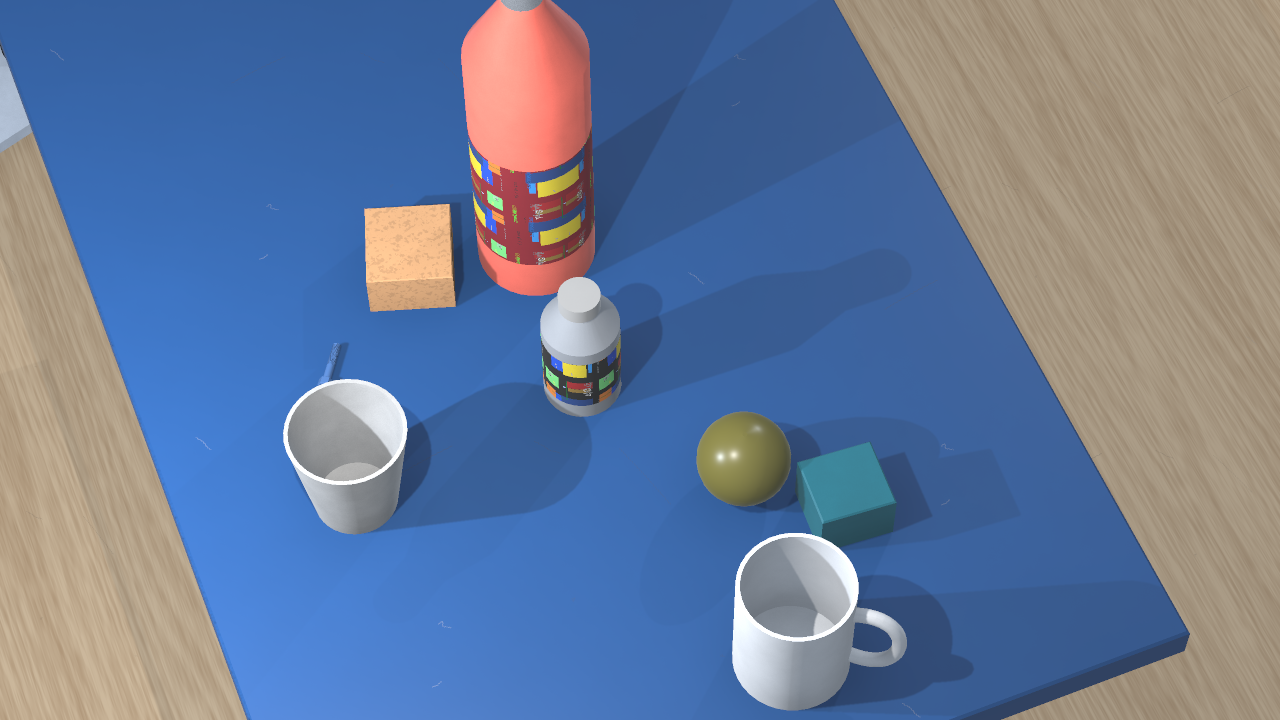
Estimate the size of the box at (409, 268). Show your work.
Physical size ~ 7.6 cm
Edges: (406, 206), (412, 308)
Size in the image = sqrt((412 - 406)**2 + (308 - 206)**2) = 102 px
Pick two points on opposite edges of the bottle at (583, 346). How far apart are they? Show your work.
Physical size ~ 5.6 cm
Edges: (541, 348), (620, 345)
Size in the image = sqrt((620 - 541)**2 + (348 - 345)**2) = 79 px
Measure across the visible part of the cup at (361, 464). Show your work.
Physical size ~ 10.7 cm
Edges: (321, 384), (388, 518)
Size in the image = sqrt((388 - 321)**2 + (518 - 384)**2) = 150 px
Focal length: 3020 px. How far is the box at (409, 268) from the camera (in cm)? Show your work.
Distance from the camera = focal length * physical size / size in the image = 3020 * 7.6 / 102 = 225.0 cm
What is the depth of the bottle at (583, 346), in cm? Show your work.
Distance from the camera = focal length * physical size / size in the image = 3020 * 5.6 / 79 = 214.1 cm
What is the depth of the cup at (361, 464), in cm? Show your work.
Distance from the camera = focal length * physical size / size in the image = 3020 * 10.7 / 150 = 215.4 cm
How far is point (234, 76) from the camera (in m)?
2.35
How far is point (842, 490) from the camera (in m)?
2.10
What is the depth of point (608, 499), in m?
2.14
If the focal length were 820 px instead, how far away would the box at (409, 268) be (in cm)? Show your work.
Distance from the camera = focal length * physical size / size in the image = 820 * 7.6 / 102 = 61.1 cm
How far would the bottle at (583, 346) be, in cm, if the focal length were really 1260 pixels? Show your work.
Distance from the camera = focal length * physical size / size in the image = 1260 * 5.6 / 79 = 89.3 cm
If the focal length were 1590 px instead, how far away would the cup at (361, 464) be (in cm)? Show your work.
Distance from the camera = focal length * physical size / size in the image = 1590 * 10.7 / 150 = 113.4 cm
